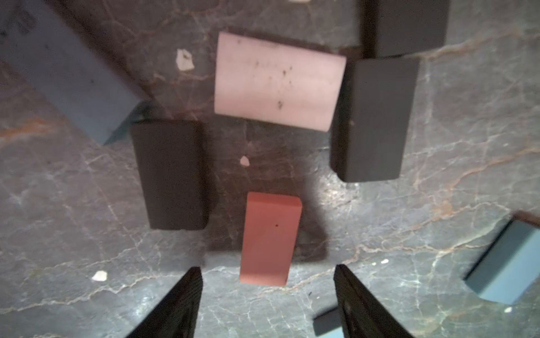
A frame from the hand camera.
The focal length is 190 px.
Find which of the salmon-red eraser seen at (270,238) and the pale pink eraser seen at (277,82) is closer to the robot's fingertips. Reply in plain English.
=> Given the salmon-red eraser seen at (270,238) and the pale pink eraser seen at (277,82), the closer one to the gripper is the salmon-red eraser.
